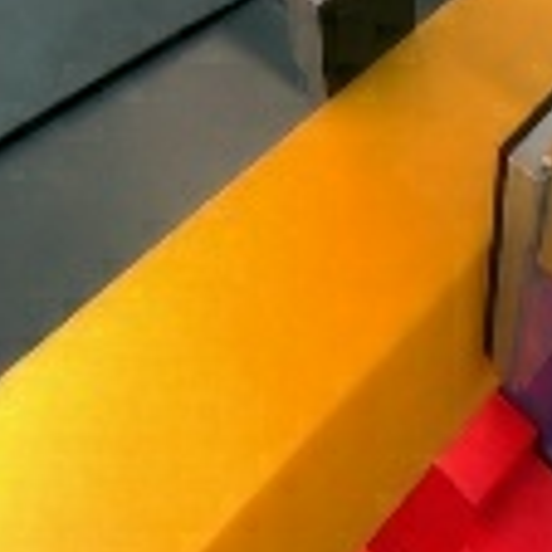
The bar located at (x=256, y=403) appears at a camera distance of 10.3 cm.
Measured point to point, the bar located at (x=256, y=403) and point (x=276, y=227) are 2.6 cm apart.
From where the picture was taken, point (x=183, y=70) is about 48.1 cm away.
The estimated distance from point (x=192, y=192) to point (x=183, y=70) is 8.5 cm.
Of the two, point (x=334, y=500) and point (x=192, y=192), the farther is point (x=192, y=192).
